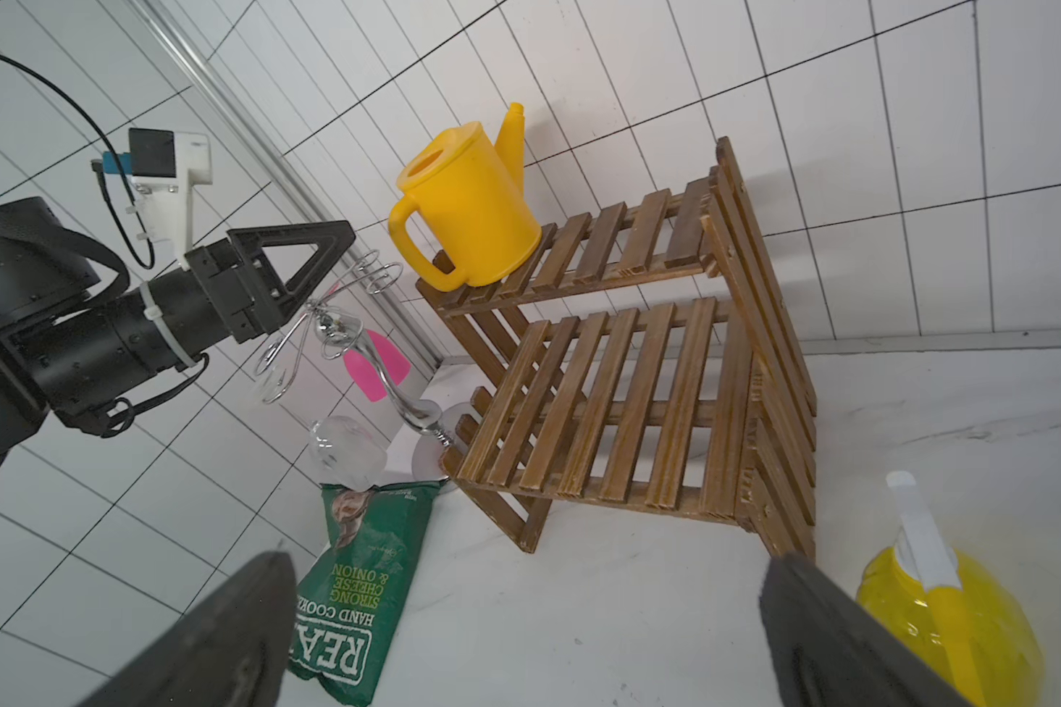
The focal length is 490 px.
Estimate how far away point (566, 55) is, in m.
0.499
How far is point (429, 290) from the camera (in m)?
0.504
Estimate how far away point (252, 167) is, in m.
0.816
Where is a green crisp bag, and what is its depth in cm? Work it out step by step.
Location: (353, 588)
Opposite edges: (312, 567), (406, 597)
Size in pixels = √((406 − 312)² + (597 − 567)²) = 99 px
True size ≈ 13.1 cm
Distance = focal length × true size ÷ size in pixels = 490 × 13.1 ÷ 99 = 64.8 cm
